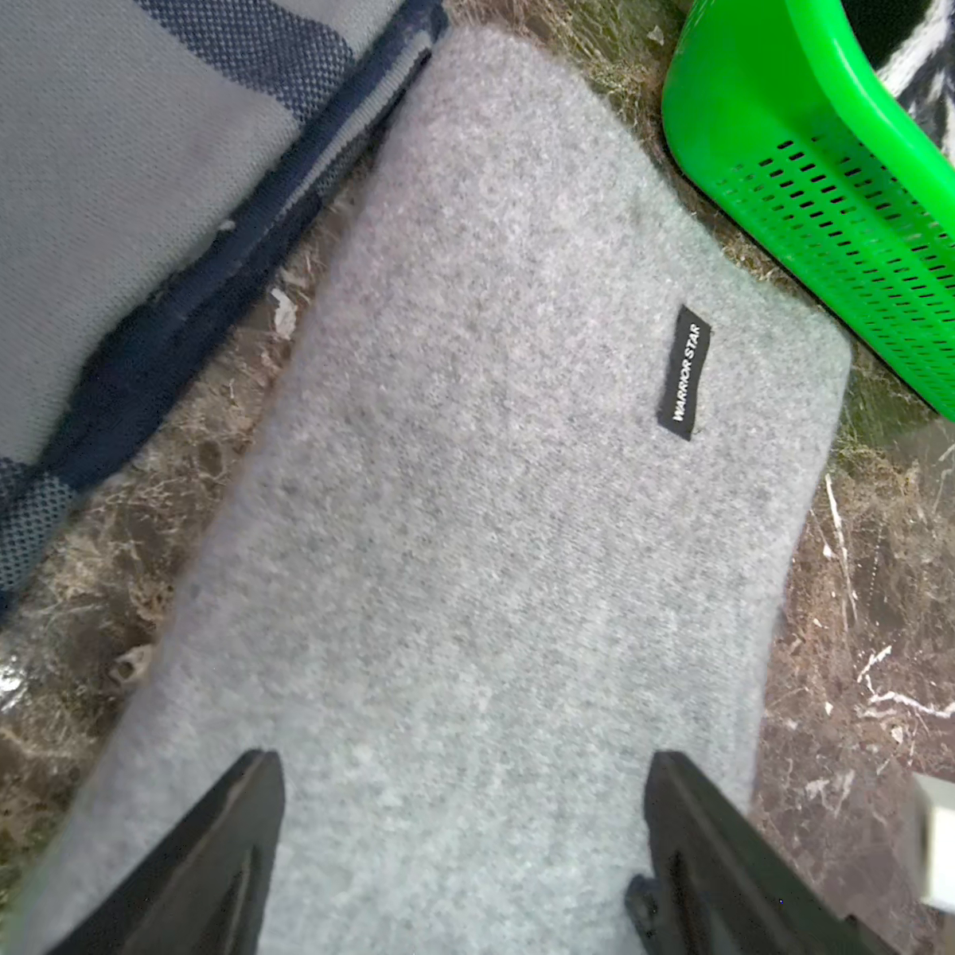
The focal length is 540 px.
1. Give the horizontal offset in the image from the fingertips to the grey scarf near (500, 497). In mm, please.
right: 12 mm
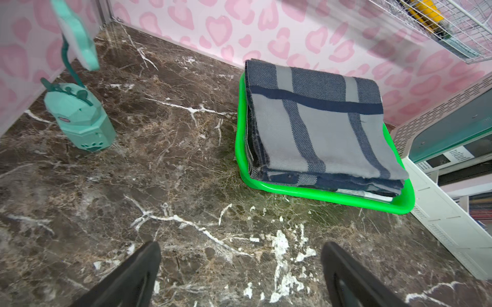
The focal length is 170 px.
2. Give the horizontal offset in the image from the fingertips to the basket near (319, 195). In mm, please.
right: 125 mm
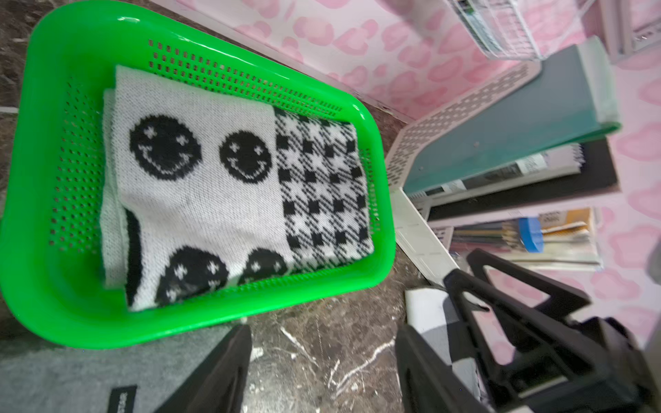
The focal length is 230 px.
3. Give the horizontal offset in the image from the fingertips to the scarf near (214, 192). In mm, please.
left: 121 mm
